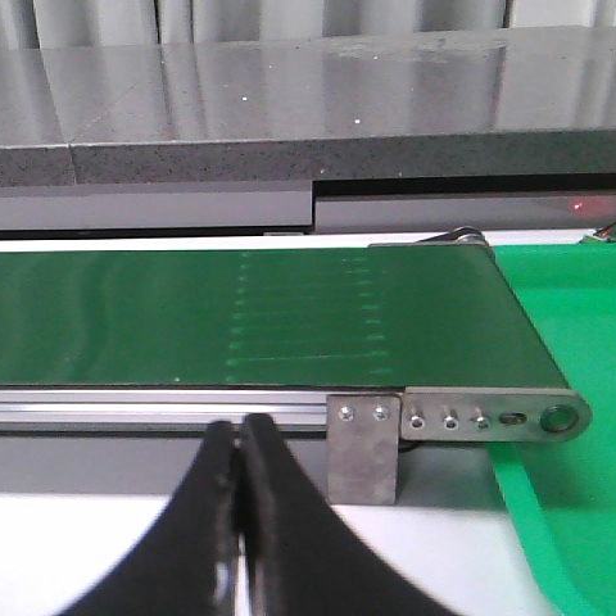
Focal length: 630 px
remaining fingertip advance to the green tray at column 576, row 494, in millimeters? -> Something like 163 millimeters.
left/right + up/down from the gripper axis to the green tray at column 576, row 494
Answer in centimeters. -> It's 16 centimeters to the right and 13 centimeters down in the gripper's frame.
